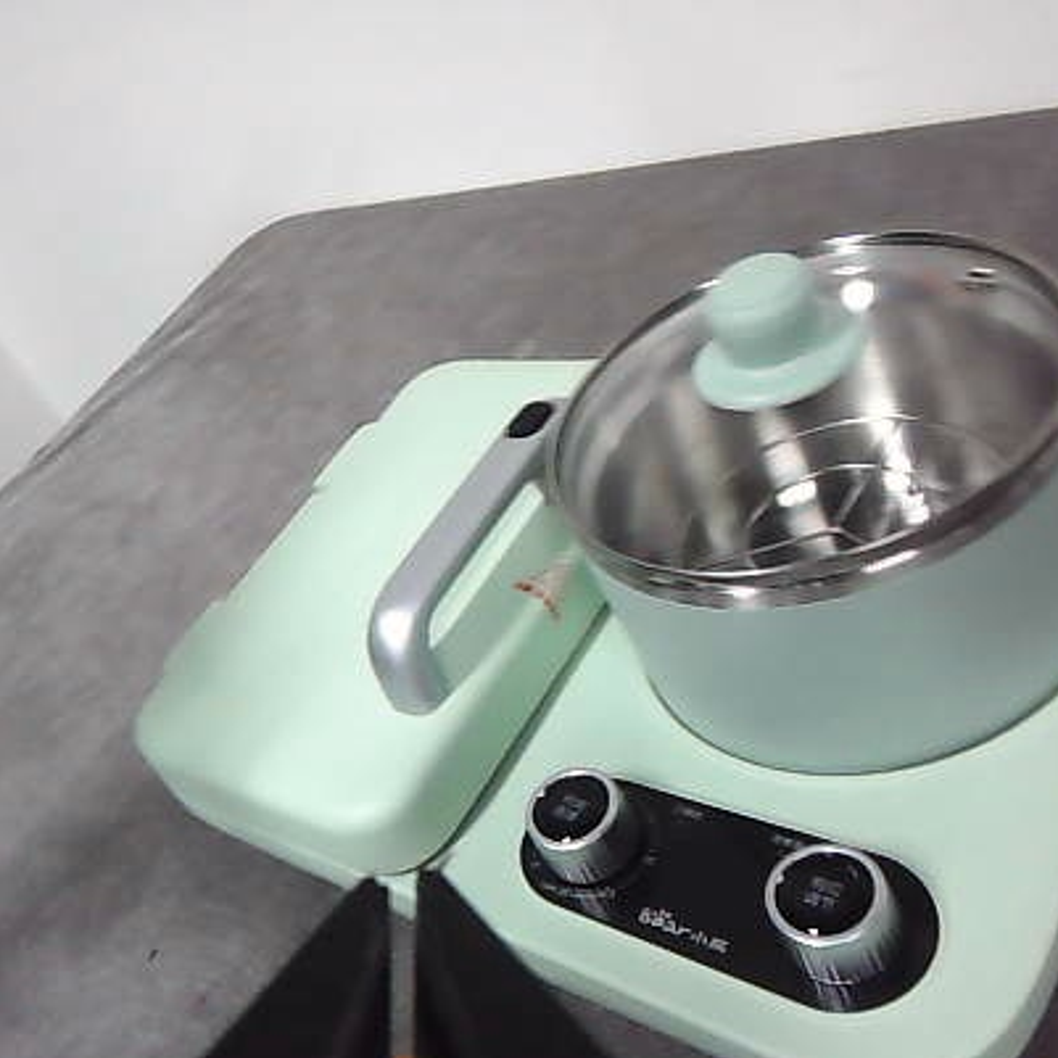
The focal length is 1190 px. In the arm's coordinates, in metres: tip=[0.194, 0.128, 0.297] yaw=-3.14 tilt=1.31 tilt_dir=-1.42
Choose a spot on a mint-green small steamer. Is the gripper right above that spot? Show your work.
Mint-green small steamer: pixel (877, 637)
Going straight down, the gripper lands: below the image
Offset right in the image: about 0.067 m
Offset up in the image: about 0.179 m
Image right, in the arm's axes = (cos(yaw), sin(yaw)) = (cos(-3.14), sin(-3.14)) = (-1.000, -0.002)
Image up, in the arm's axes = (-sin(yaw), cos(yaw)) = (0.002, -1.000)
Move = offset right * image right + offset up * image up = 0.067 * (-1.000, -0.002) + 0.179 * (0.002, -1.000) = (-0.067, -0.179) m
Target = tip + move = (0.194, 0.128) + (-0.067, -0.179) = (0.127, -0.051) m
Distance to move = sqrt((-0.067)^2 + (-0.179)^2) = 0.191 m
Lined up (within 0.02 m)? 0.191 >= 0.02, so no
